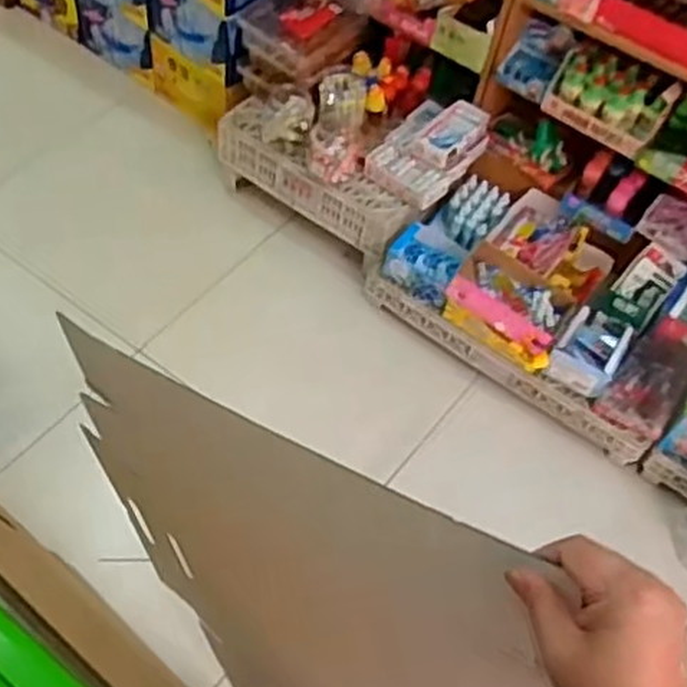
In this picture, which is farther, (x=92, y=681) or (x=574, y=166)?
(x=574, y=166)

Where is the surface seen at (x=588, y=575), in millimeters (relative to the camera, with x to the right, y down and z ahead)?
(129, 126, 438)

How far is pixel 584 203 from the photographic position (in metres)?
1.82

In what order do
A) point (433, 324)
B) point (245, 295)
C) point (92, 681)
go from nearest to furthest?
point (92, 681) → point (433, 324) → point (245, 295)

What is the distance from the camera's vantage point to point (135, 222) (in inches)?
78.94

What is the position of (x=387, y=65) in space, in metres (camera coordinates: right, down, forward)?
(0.082, -0.601, 1.912)

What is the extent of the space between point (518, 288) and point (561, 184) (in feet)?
0.92

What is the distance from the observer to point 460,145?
5.983ft

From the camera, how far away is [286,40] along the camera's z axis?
1836 mm

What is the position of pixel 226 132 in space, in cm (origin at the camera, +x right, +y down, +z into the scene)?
(-28.5, -47.9, 195.4)

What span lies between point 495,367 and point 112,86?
1.20 m

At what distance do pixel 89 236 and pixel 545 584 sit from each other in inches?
68.44

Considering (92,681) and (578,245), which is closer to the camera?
(92,681)

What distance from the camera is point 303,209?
1876mm

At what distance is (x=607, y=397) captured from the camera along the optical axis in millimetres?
1647

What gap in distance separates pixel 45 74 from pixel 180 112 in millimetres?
387

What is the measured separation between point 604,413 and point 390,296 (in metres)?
0.51

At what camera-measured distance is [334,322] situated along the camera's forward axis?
77.71 inches

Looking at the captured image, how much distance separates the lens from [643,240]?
177.3 centimetres

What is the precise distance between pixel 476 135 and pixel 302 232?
437mm

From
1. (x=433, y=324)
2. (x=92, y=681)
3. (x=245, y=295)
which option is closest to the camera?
(x=92, y=681)

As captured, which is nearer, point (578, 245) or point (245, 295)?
point (578, 245)

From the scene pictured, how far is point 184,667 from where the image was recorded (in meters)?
1.44
